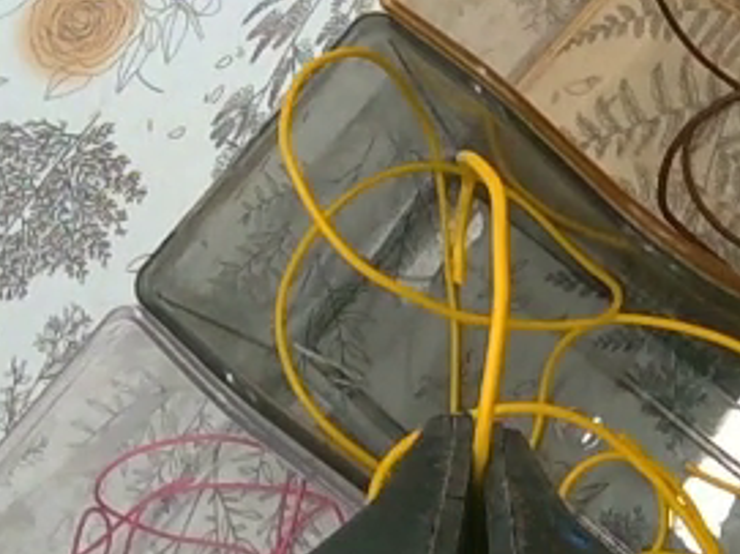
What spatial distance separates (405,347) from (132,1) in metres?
0.146

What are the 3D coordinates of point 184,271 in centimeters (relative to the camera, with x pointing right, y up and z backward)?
(-3.9, 0.1, -23.7)

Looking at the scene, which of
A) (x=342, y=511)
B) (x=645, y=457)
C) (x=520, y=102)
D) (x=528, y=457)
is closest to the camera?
(x=528, y=457)

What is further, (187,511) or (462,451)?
(187,511)

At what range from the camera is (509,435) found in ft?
0.432

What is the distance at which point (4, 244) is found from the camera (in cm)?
33.0

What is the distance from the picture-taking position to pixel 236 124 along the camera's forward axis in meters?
0.315

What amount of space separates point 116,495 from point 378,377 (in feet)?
0.259

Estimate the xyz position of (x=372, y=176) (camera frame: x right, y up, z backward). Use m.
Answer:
(0.001, 0.024, -0.254)

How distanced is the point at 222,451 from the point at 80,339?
0.057 meters

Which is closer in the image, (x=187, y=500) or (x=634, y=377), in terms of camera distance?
(x=634, y=377)

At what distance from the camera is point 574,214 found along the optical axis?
0.787 feet

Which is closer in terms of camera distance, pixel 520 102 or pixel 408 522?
pixel 408 522

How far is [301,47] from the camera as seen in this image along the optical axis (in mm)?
315

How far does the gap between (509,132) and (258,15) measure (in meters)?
0.126

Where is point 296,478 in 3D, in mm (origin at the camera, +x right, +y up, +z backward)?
(-18, -52, -276)

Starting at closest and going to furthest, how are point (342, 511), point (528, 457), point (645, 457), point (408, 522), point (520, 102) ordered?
point (408, 522) → point (528, 457) → point (520, 102) → point (645, 457) → point (342, 511)

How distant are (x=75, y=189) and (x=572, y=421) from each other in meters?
0.167

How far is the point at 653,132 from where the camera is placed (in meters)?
0.270

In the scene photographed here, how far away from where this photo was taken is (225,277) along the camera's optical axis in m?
0.247

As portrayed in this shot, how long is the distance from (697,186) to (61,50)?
20.0cm

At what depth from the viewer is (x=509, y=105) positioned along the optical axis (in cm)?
21.8

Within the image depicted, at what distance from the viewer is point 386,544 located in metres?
0.096
